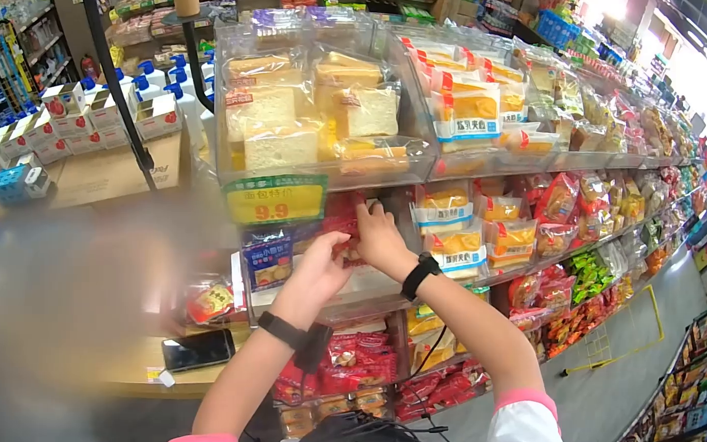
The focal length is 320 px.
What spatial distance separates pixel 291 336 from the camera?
1.195ft

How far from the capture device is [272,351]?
337 mm

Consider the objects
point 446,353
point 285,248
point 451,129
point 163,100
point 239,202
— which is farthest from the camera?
point 446,353

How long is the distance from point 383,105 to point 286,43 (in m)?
0.217

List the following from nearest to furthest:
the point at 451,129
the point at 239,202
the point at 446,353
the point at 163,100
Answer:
the point at 239,202 < the point at 451,129 < the point at 163,100 < the point at 446,353

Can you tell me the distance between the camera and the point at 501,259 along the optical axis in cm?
59.1

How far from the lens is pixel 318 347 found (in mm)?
389

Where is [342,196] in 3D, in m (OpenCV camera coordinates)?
(-0.019, -0.043, 0.554)

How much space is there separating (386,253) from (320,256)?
9.5 cm

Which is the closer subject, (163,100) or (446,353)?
(163,100)

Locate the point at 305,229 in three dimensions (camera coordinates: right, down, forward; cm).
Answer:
(-8.3, 1.5, 53.8)

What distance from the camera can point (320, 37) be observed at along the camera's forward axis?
502mm

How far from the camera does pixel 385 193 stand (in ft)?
2.145

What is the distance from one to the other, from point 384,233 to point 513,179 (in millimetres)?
419

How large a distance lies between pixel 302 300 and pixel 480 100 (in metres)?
0.388

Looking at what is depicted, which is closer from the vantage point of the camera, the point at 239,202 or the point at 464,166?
the point at 239,202

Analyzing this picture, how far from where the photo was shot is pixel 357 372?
0.614 meters

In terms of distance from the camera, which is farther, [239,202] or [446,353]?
[446,353]

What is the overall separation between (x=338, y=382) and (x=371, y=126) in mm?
498

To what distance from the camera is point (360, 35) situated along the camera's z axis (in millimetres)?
549

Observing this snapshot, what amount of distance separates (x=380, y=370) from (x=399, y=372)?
70 mm

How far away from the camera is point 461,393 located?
76.4cm

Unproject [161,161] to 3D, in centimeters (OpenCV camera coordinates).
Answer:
(-38.7, -12.2, 54.6)
